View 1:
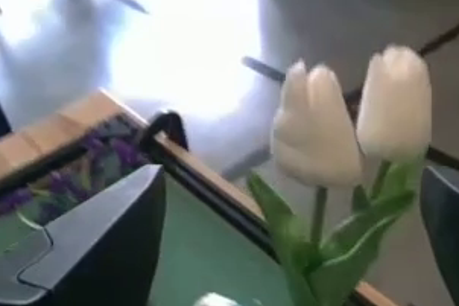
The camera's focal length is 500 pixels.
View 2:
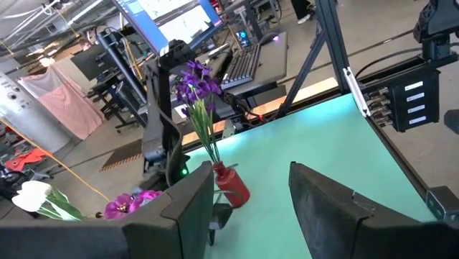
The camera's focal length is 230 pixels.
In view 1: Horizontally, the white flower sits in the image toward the right.
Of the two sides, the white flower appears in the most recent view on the left.
